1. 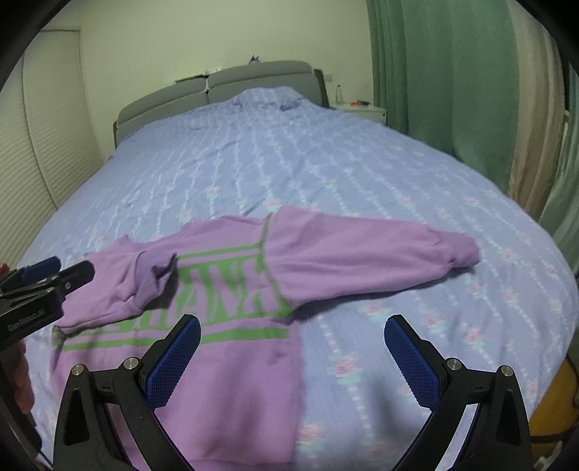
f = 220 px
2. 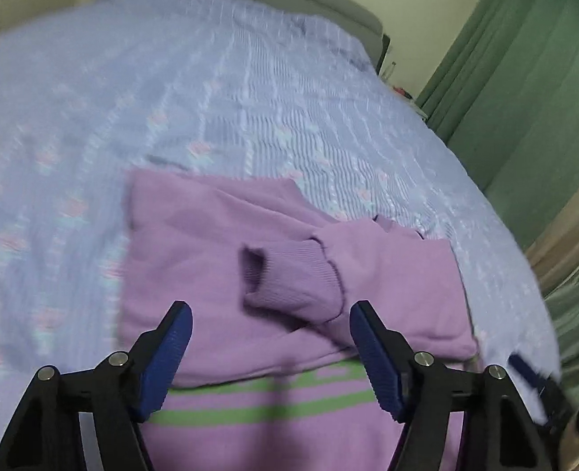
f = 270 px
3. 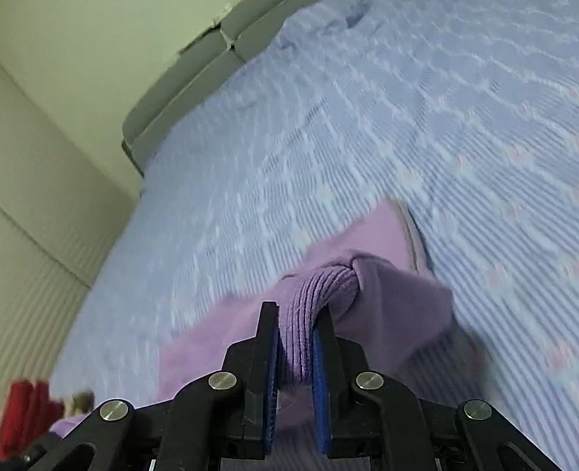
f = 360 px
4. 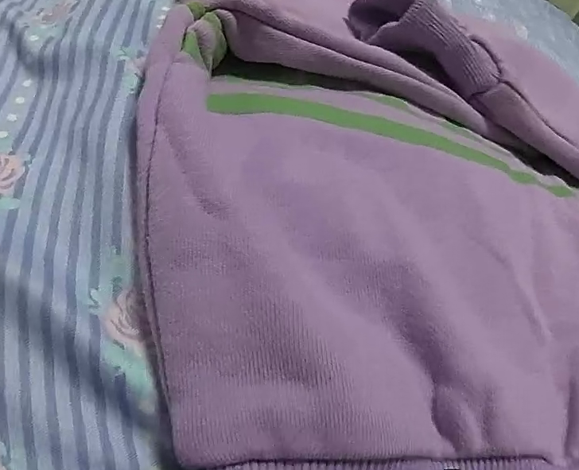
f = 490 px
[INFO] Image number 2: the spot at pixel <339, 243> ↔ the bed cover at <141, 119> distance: 9.6 in.
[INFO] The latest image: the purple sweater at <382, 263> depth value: 5.3 in.
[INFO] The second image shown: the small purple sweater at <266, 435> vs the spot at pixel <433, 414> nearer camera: The spot at pixel <433, 414>.
